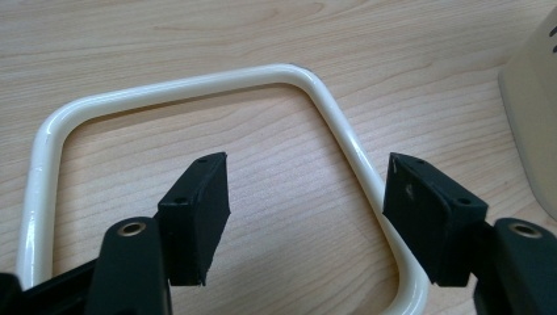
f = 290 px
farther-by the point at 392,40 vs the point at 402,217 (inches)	5.5
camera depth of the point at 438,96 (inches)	7.9
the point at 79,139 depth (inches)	6.2
